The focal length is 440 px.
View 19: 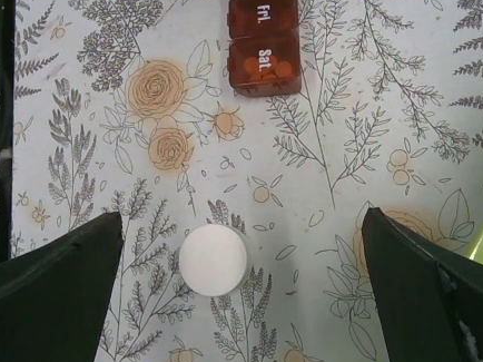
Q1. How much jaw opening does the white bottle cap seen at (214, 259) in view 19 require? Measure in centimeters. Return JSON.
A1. {"answer_cm": 4}

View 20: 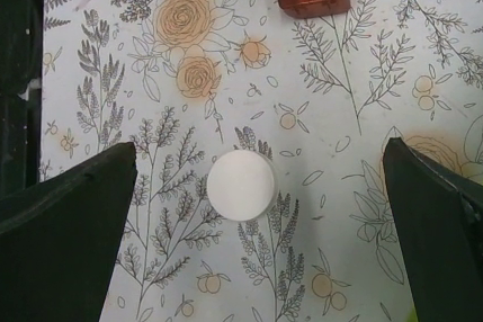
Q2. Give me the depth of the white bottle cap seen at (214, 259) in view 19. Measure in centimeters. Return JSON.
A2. {"answer_cm": 23}

